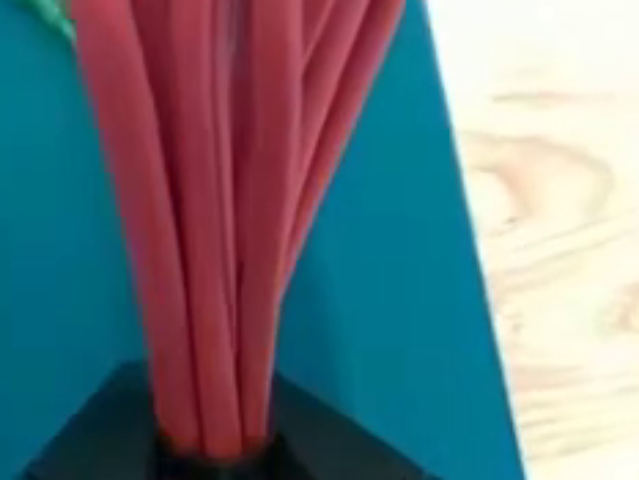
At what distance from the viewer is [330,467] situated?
78mm

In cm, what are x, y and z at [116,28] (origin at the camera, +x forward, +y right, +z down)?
(6.9, -1.6, -1.7)

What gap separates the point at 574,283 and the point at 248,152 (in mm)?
151

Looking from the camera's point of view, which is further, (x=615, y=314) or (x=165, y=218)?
(x=615, y=314)

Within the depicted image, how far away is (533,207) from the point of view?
209mm

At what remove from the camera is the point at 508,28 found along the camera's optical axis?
204 millimetres

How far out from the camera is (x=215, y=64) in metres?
0.072

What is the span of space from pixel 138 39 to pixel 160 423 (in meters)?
0.035

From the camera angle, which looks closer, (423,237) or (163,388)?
(163,388)

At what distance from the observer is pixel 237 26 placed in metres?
0.074

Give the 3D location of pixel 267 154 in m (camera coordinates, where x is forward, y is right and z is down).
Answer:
(0.074, -0.005, -0.007)

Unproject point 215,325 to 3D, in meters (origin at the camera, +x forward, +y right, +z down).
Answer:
(0.078, -0.009, 0.007)

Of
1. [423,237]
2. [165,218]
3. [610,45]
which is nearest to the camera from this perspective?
[165,218]

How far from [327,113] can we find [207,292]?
0.020m

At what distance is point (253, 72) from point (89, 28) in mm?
14

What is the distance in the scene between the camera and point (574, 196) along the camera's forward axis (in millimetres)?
211

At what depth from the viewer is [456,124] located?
0.670 ft

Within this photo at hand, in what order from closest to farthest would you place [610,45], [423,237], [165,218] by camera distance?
[165,218] → [423,237] → [610,45]

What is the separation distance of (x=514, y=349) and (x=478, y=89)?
5.8cm

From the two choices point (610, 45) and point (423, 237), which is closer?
point (423, 237)

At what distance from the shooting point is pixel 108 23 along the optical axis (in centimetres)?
6.9

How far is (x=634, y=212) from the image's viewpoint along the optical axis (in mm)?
214
